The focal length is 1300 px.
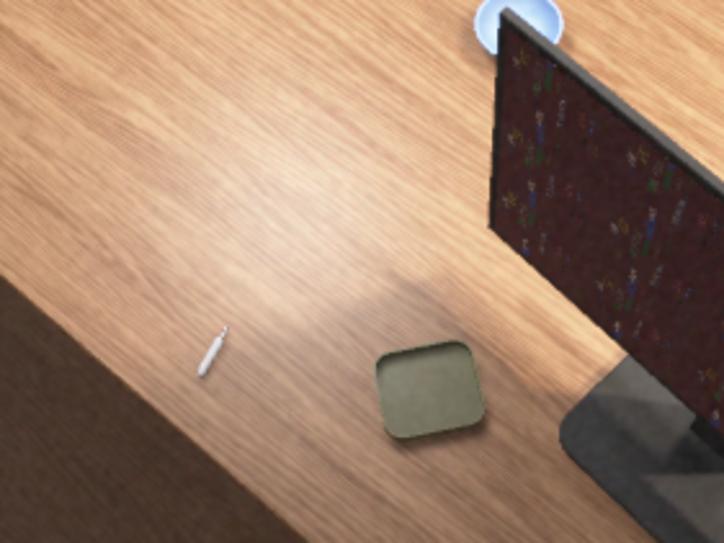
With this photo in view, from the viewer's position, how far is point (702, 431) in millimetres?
1106

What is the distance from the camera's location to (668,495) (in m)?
1.10

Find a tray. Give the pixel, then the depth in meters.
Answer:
(428, 389), 1.162 meters

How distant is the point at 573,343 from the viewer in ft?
3.85

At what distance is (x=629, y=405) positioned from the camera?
1.14 metres

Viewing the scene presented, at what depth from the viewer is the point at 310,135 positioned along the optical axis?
1.28 meters

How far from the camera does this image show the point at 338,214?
4.074 ft

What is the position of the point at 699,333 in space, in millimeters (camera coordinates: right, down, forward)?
(246, 45, 947)

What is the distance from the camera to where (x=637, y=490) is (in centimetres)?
110.7

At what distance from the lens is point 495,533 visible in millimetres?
1110
